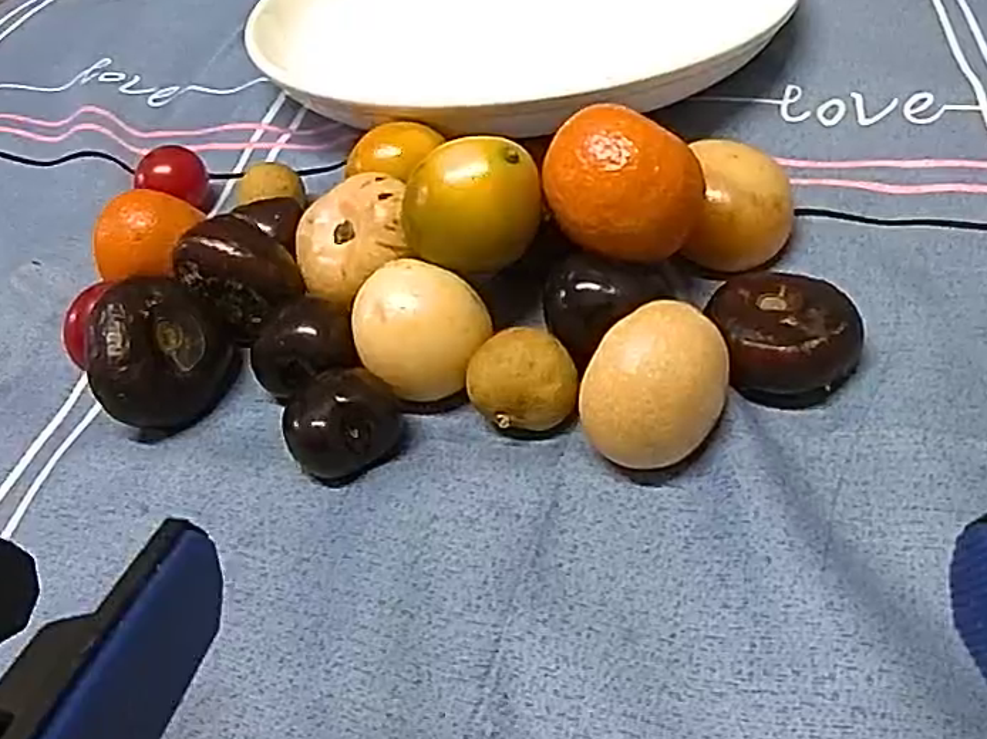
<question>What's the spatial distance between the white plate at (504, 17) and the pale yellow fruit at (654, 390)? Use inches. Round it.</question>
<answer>As the crow flies, the white plate at (504, 17) to the pale yellow fruit at (654, 390) is 11 inches.</answer>
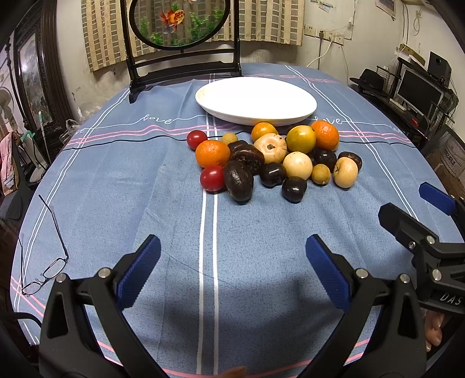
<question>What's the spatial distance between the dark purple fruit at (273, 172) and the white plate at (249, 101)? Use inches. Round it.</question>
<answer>As the crow flies, the dark purple fruit at (273, 172) to the white plate at (249, 101) is 9 inches.</answer>
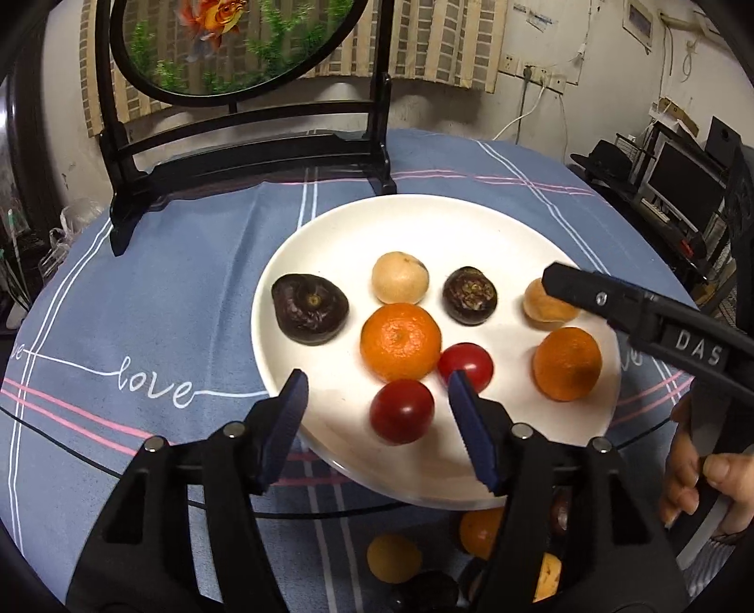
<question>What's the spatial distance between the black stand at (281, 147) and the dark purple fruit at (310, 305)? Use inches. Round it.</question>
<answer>As the crow flies, the black stand at (281, 147) to the dark purple fruit at (310, 305) is 9 inches.</answer>
